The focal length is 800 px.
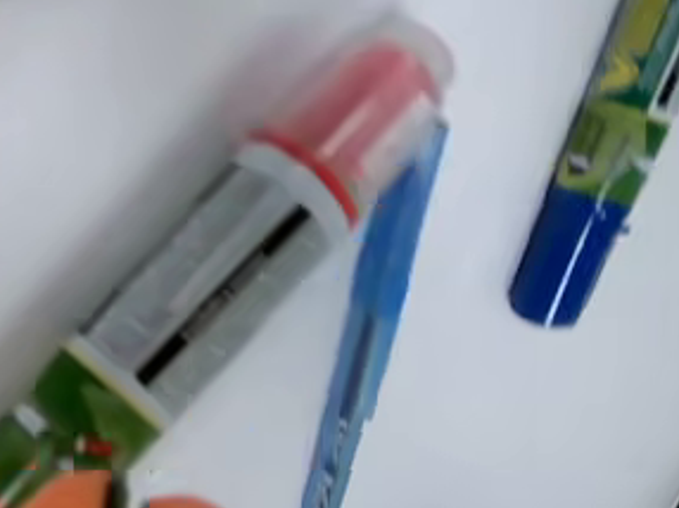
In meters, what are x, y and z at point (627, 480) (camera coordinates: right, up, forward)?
(0.121, -0.097, 0.364)

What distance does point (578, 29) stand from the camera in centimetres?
20.2

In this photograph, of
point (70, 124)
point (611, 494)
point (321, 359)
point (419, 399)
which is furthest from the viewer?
point (611, 494)

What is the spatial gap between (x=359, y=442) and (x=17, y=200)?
0.381 ft

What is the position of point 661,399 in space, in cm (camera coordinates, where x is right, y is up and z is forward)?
(13.0, -6.1, 35.6)

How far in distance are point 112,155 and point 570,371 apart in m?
0.201

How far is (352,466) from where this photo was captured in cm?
18.0

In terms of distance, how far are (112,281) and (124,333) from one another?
0.049 ft

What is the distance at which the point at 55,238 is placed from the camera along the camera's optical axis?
0.111 meters

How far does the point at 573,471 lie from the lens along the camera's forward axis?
31.1cm

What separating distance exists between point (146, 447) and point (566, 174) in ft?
0.455

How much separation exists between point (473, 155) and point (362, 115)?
0.065 m

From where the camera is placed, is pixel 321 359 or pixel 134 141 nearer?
pixel 134 141

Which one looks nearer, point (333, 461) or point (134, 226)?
point (134, 226)

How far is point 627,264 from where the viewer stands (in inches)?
10.90

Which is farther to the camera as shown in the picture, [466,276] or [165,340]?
[466,276]

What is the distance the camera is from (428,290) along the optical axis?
0.194 m

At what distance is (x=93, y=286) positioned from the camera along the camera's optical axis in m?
0.119

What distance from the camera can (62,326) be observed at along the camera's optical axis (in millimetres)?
117

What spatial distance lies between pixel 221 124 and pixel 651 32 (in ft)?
0.392

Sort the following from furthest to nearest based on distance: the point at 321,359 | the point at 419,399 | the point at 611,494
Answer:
the point at 611,494 → the point at 419,399 → the point at 321,359

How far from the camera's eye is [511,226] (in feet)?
0.696

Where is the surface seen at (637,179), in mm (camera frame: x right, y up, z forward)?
(70, 18, 209)
